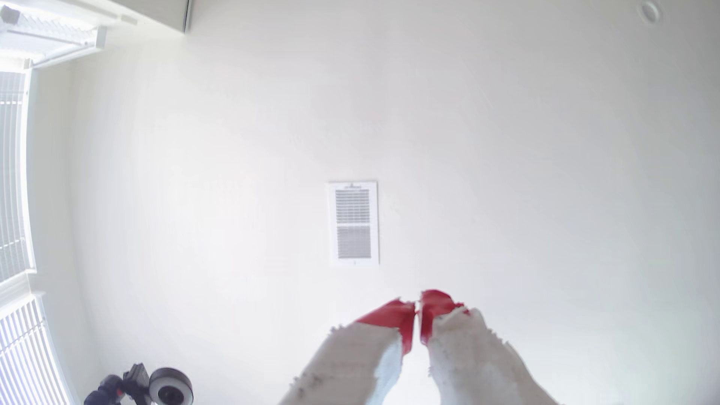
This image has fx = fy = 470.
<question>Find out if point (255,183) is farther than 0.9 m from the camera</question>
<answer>Yes</answer>
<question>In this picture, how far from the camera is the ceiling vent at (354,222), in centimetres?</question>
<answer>162.9 cm</answer>
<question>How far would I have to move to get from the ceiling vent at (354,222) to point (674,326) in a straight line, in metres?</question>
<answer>1.534 m</answer>
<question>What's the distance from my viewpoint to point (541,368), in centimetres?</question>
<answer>172.8 cm</answer>
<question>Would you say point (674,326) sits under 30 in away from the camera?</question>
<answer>No</answer>
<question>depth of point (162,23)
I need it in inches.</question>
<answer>49.1 in</answer>
